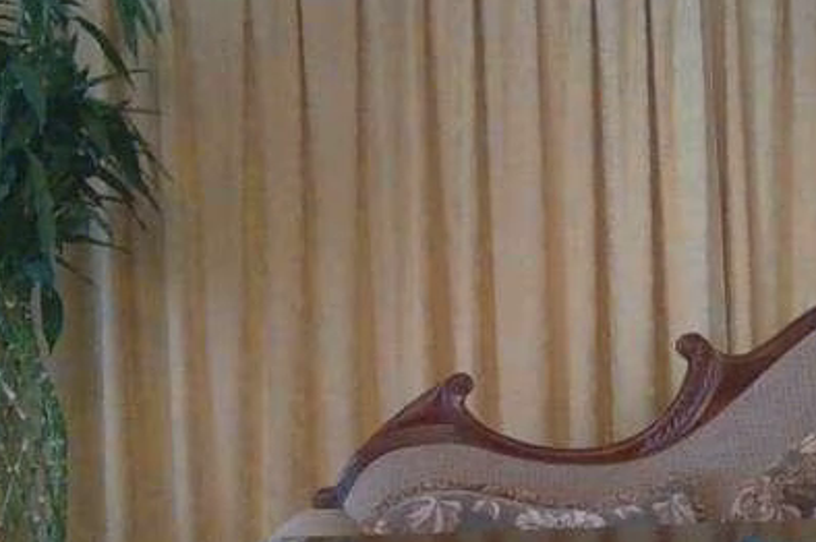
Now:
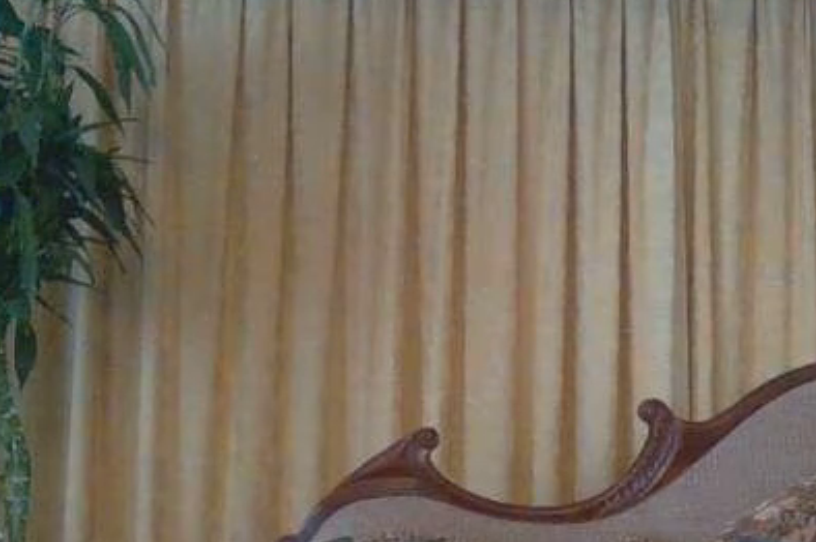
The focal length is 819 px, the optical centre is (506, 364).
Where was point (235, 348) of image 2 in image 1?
[261, 301]
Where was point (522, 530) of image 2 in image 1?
[562, 473]
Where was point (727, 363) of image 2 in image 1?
[767, 292]
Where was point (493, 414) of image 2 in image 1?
[527, 356]
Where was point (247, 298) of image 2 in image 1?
[270, 250]
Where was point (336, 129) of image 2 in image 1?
[350, 69]
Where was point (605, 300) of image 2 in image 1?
[637, 234]
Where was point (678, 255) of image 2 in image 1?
[711, 182]
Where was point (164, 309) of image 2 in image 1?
[188, 265]
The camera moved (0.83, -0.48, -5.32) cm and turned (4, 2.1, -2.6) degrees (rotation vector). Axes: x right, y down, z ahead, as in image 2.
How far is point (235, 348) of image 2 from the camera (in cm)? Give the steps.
In image 1: (261, 301)
Lens distortion: small
Without the rotation = (261, 301) rotated by (-4, -2.1, 2.6) degrees = (231, 346)
Parallax in x = 231 − 235 = -4 px, too small to triangulate
Depth ≈ 245.7 cm
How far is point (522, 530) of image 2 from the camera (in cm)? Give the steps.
In image 1: (562, 473)
Lens distortion: small
Without the rotation = (562, 473) rotated by (-4, -2.1, 2.6) degrees = (526, 533)
Parallax in x = 526 − 522 = 4 px, too small to triangulate
Depth ≈ 190.9 cm
